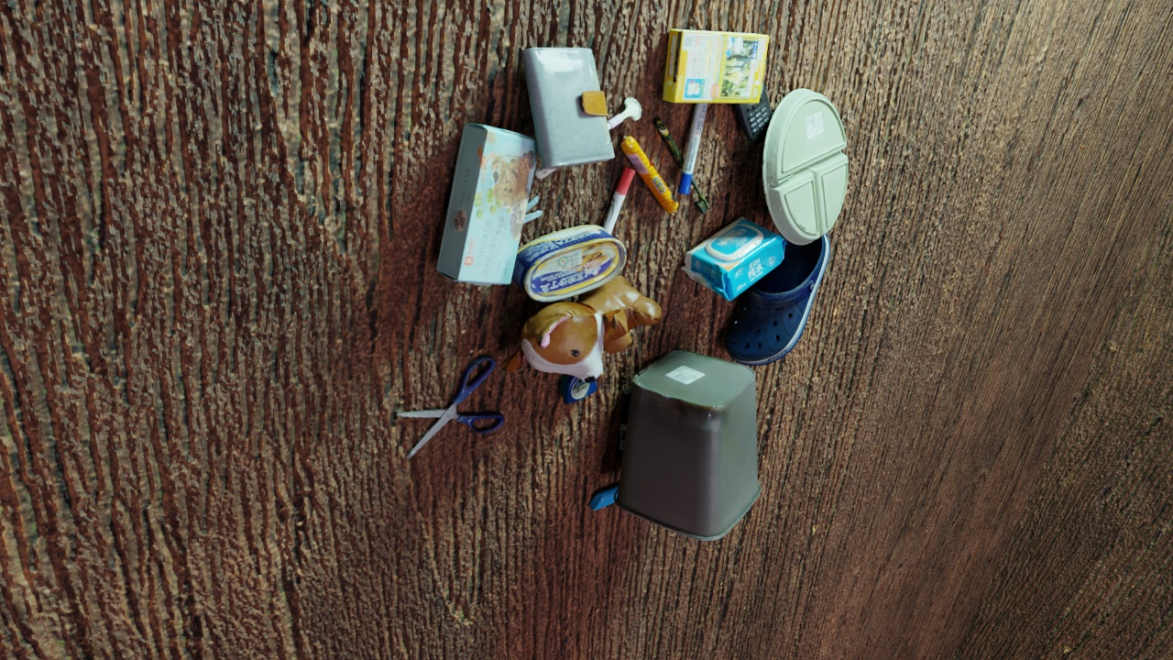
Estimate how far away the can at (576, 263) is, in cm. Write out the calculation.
Edge pixels: (513, 280), (624, 246)
Actual size parallel to the image plane ~ 14.9 cm
Apparent size = sqrt((624 - 513)**2 + (280 - 246)**2) = 116 px
Focal length ~ 840 px
Distance from the camera = focal length * actual size / apparent size = 840 * 14.9 / 116 = 107.9 cm
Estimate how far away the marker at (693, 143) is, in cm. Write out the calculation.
Edge pixels: (702, 102), (682, 194)
Actual size parallel to the image plane ~ 12.7 cm
Apparent size = sqrt((702 - 682)**2 + (194 - 102)**2) = 94 px
Distance from the camera = focal length * actual size / apparent size = 840 * 12.7 / 94 = 113.5 cm
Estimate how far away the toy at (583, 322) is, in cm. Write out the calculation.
Edge pixels: (516, 370), (617, 276)
Actual size parallel to the image plane ~ 18.0 cm
Apparent size = sqrt((617 - 516)**2 + (370 - 276)**2) = 138 px
Distance from the camera = focal length * actual size / apparent size = 840 * 18.0 / 138 = 109.6 cm
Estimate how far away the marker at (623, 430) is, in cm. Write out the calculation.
Edge pixels: (626, 389), (618, 460)
Actual size parallel to the image plane ~ 11.5 cm
Apparent size = sqrt((626 - 618)**2 + (460 - 389)**2) = 71 px
Distance from the camera = focal length * actual size / apparent size = 840 * 11.5 / 71 = 136.1 cm
